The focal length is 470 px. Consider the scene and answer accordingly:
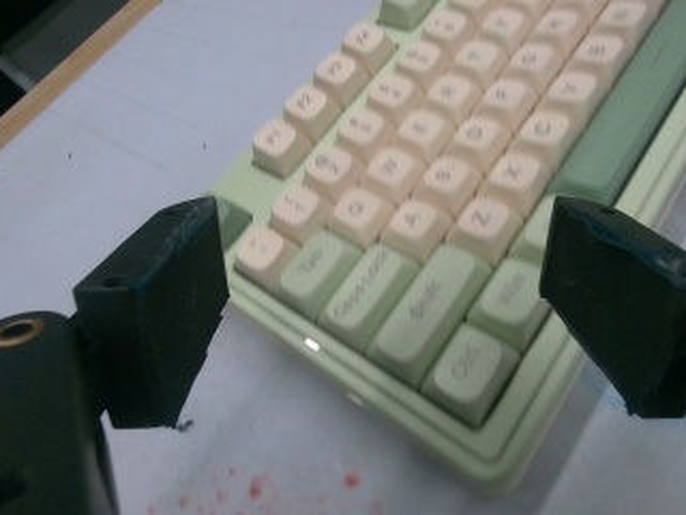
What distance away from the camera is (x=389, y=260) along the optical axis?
139 millimetres

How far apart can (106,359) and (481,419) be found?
0.09m

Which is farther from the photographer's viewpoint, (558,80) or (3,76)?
(3,76)

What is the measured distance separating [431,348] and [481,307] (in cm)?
1.7

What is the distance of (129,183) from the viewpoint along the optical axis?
0.851ft

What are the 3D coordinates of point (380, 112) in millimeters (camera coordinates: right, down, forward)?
(14, -53, 170)

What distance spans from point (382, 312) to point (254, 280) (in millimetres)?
47

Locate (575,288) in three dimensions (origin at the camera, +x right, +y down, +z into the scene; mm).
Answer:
(47, 6, 92)

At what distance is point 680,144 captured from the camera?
136mm

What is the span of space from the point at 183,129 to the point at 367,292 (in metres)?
0.18

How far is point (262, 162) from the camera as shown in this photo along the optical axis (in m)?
0.18

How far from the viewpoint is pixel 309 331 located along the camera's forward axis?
0.14 m

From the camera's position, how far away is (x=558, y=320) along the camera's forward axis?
4.79 inches

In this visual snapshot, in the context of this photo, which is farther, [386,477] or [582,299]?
[386,477]

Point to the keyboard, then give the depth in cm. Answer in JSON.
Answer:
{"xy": [421, 162], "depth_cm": 15.8}

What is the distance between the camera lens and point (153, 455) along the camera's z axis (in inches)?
6.60

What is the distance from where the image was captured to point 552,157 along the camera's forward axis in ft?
0.46

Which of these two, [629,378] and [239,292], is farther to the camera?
[239,292]
